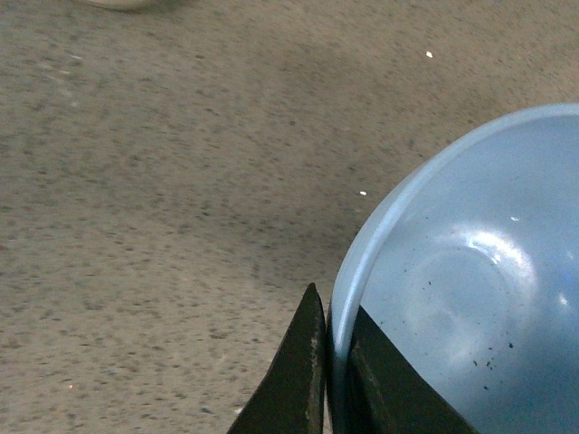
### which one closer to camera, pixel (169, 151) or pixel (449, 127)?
pixel (169, 151)

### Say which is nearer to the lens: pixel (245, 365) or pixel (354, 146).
pixel (245, 365)

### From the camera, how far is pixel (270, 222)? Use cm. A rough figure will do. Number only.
21

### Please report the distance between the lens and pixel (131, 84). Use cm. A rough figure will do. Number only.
20

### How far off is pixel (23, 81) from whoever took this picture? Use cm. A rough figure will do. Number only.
18

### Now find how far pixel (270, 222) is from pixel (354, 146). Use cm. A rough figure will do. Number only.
7

